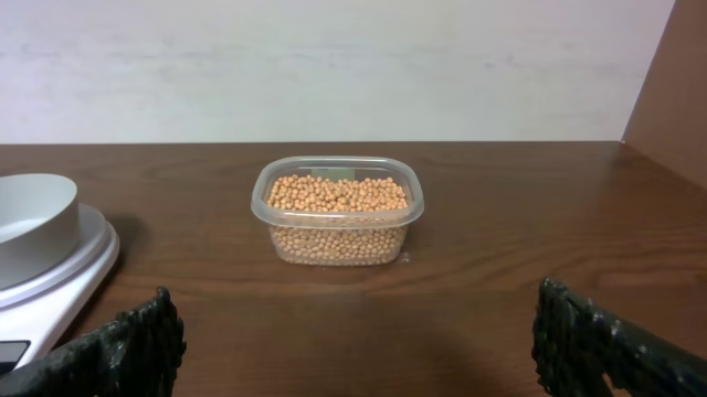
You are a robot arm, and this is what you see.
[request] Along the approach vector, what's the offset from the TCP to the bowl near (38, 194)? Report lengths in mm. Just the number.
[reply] 224
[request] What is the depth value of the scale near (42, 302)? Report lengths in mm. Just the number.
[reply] 278
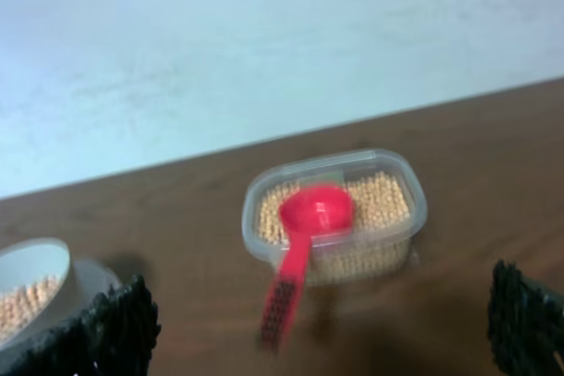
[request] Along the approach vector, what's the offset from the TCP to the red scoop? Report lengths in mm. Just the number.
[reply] 204
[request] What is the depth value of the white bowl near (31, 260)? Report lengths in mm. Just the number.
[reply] 307
